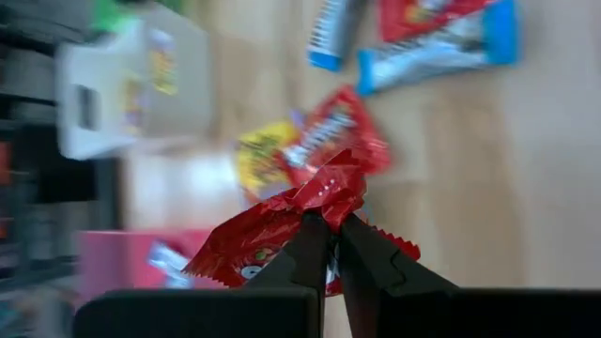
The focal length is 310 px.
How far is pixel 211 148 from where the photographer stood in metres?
0.33

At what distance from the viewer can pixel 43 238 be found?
2.60 m

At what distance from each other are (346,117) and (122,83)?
34.2 centimetres

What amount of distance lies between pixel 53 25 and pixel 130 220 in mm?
3933

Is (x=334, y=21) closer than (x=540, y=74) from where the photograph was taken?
No

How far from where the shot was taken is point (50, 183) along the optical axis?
6.651ft

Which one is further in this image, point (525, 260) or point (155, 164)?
point (155, 164)

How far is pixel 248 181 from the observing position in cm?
26.5

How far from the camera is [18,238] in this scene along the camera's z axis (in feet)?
8.13

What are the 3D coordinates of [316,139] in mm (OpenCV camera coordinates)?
(10, -24, 224)

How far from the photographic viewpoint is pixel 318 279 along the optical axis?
0.06m

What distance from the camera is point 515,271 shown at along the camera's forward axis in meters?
0.17

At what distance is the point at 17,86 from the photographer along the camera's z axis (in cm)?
396.7

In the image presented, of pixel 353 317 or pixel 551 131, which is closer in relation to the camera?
pixel 353 317

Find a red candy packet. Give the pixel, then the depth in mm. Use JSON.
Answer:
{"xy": [281, 230], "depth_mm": 109}

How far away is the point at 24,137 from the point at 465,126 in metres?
2.79

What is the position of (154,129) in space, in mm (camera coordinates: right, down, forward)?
(-133, -38, 271)

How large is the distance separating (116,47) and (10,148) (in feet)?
8.47
